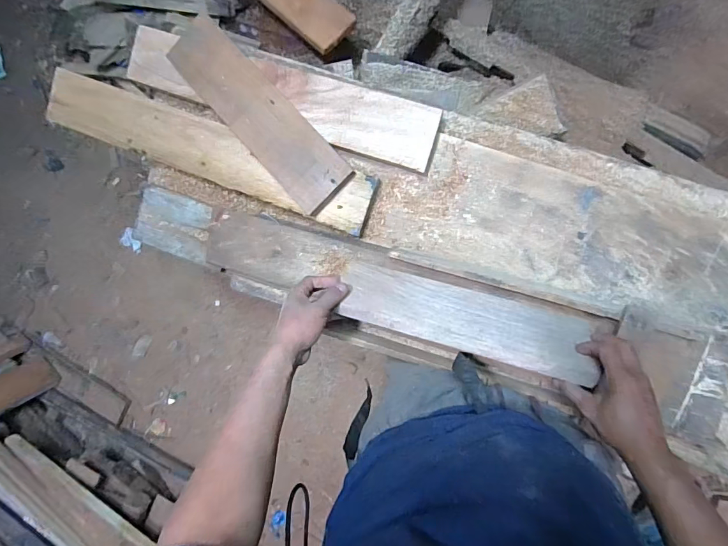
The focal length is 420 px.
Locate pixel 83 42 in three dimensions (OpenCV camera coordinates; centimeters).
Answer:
(-91.1, -74.8, 136.9)

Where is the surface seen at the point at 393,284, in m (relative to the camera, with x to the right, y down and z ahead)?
(0.046, 0.018, 0.646)

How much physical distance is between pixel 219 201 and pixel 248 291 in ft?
0.605

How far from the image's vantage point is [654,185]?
673 millimetres

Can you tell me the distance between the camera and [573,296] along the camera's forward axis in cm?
69.3

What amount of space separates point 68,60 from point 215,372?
3.993ft

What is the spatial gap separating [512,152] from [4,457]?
5.414ft

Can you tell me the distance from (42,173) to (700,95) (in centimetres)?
232.2

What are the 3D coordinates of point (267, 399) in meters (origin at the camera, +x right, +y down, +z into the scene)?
(-0.113, 0.147, 0.490)

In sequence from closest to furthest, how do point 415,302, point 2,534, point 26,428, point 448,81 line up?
point 415,302, point 448,81, point 2,534, point 26,428

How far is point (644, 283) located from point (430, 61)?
78.3 cm

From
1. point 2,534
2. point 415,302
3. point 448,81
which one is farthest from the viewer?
point 2,534

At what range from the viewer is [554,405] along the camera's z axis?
63.2 cm

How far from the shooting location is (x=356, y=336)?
72.1cm

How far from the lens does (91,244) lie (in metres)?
1.594

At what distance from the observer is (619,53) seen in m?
1.404

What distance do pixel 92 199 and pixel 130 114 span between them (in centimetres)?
94.2

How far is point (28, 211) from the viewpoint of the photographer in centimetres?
160.6

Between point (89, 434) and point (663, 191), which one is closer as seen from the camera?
point (663, 191)

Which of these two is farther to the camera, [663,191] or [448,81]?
[448,81]

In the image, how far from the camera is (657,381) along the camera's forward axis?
0.636 m

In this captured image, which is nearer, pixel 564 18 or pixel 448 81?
pixel 448 81

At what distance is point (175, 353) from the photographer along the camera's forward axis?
1.560m
